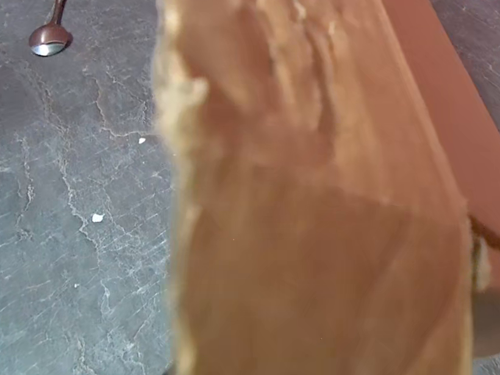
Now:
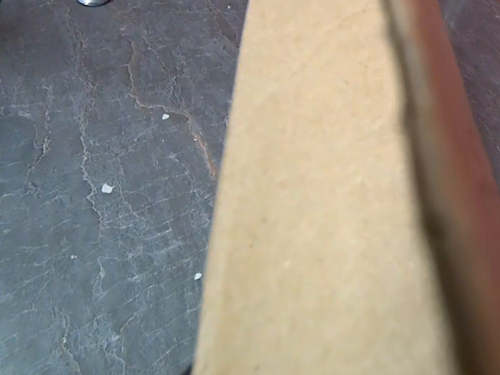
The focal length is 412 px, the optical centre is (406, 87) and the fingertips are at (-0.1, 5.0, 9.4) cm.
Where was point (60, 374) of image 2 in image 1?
out of view
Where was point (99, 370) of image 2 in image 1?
out of view
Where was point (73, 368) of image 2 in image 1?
out of view
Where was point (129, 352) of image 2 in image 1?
[146, 355]
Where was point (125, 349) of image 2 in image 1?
[142, 353]
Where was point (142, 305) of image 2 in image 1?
[150, 312]
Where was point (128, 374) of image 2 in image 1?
[149, 374]
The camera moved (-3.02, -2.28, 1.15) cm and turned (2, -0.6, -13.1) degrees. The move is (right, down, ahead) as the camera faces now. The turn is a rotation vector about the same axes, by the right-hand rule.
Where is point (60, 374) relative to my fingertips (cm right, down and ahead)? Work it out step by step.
In image 1: out of view, so can't triangulate
Depth by eye ≈ 23.9 cm
Right of the camera ≈ -20.2 cm
Down from the camera ≈ 15.7 cm
From the fingertips = (right, down, depth) - fingertips = (-20.2, 15.7, 23.9) - (-0.1, 5.0, 9.4) = (-20.1, 10.7, 14.5) cm
Between the fingers? no
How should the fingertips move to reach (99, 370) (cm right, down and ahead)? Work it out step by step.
In image 1: out of view, so can't triangulate
Depth by eye ≈ 24.6 cm
Right of the camera ≈ -18.5 cm
Down from the camera ≈ 15.9 cm
From the fingertips = (right, down, depth) - fingertips = (-18.5, 15.9, 24.6) - (-0.1, 5.0, 9.4) = (-18.4, 10.9, 15.2) cm
Between the fingers? no
